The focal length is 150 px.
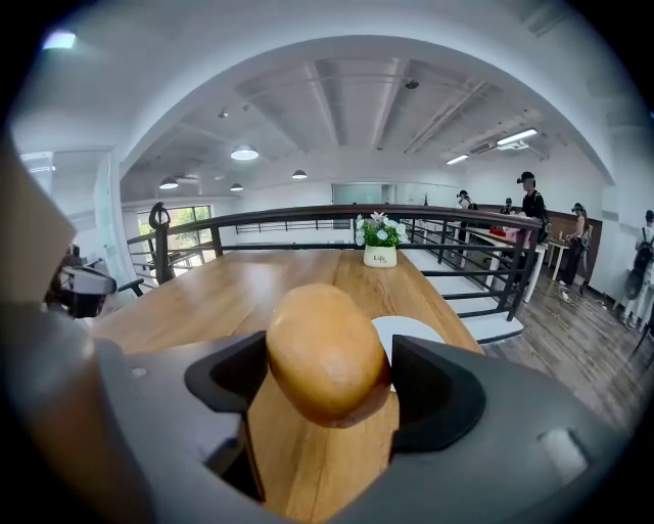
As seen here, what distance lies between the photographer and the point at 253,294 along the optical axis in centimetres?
39.6

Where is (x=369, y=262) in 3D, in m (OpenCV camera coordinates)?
(0.147, 0.015, 0.550)

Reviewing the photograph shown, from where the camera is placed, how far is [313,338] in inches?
2.48

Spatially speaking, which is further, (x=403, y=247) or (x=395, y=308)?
(x=403, y=247)

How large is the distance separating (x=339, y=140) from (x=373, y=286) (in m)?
6.250

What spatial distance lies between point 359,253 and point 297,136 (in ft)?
18.291

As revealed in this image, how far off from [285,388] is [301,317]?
0.038 metres

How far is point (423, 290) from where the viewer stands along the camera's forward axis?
373 millimetres

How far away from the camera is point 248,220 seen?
0.924 metres

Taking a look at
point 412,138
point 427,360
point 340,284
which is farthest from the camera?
point 412,138

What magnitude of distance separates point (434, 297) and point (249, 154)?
340.1 centimetres

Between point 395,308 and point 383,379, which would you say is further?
point 395,308

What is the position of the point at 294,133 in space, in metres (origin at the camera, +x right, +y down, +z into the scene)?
(-1.109, -4.041, 4.109)

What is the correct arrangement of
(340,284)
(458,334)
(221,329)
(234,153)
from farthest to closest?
(234,153) → (340,284) → (221,329) → (458,334)

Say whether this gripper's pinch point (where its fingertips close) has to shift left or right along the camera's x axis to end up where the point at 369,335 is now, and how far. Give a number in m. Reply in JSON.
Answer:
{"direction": "right", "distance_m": 0.027}

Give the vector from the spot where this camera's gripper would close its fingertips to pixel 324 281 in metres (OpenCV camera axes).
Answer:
(-0.007, 0.018, 0.349)

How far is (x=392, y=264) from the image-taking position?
533 mm

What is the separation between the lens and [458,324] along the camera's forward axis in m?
0.239

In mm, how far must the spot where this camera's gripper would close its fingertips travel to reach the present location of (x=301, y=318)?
42

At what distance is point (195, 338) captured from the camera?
9.01 inches

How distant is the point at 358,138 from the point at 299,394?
253.94 inches

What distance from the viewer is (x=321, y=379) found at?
0.056 metres

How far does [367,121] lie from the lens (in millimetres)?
3587

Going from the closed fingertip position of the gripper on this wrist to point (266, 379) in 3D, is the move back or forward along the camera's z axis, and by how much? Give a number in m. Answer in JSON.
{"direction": "forward", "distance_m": 0.070}

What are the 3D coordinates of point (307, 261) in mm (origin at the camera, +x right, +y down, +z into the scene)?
(-93, 13, 640)

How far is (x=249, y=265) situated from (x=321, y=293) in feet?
2.068

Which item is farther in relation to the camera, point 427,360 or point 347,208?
point 347,208
